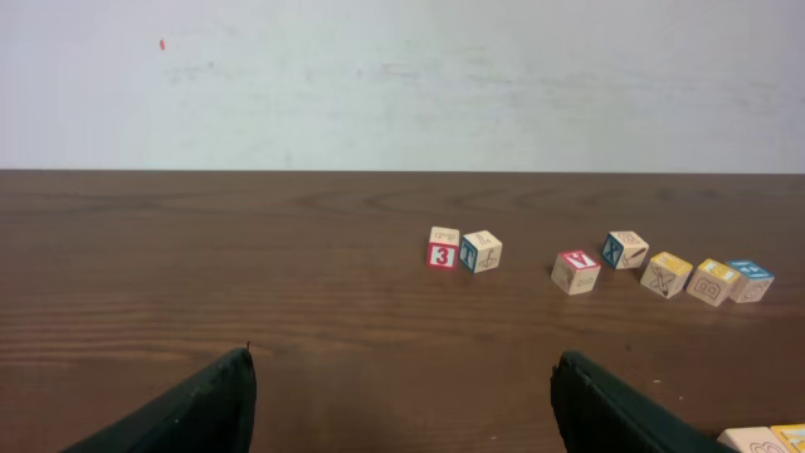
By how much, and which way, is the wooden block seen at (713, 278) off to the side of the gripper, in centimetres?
Best guess: 29.5 cm to the right.
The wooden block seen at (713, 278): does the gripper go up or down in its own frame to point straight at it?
Go down.
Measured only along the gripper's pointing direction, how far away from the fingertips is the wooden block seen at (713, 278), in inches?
Roughly 10.0 in.
